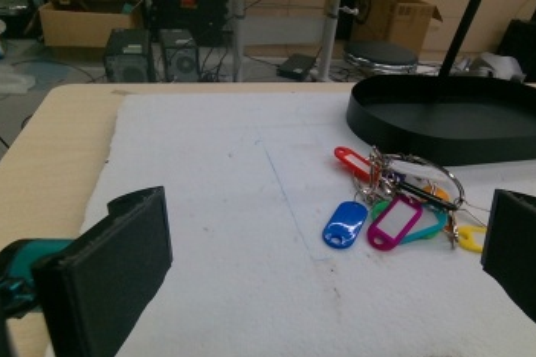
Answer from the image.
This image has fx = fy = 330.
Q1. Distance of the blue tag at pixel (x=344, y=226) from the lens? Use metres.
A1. 0.227 metres

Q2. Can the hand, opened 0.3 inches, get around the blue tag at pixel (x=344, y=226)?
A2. No

